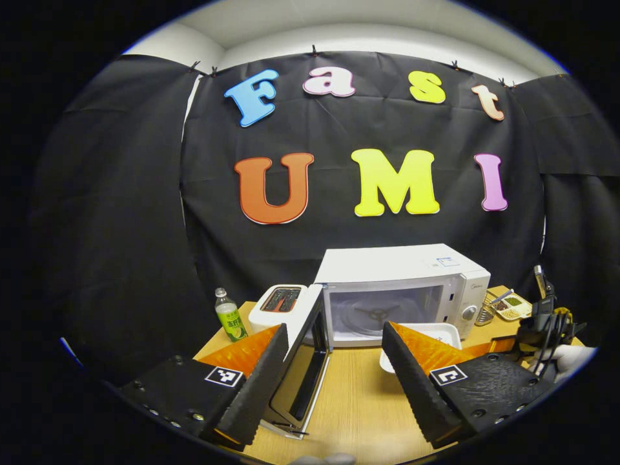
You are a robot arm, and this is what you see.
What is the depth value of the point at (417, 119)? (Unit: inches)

Roughly 26.0 in from the viewpoint.

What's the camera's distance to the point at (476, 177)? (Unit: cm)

Looks like 62.5 cm.

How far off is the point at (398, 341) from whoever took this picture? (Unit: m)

Somewhere near 0.101 m.

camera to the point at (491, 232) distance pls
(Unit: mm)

It's roughly 638 mm from the lens.

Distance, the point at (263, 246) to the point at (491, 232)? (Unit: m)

roughly 0.966 m

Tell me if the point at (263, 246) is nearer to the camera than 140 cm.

yep

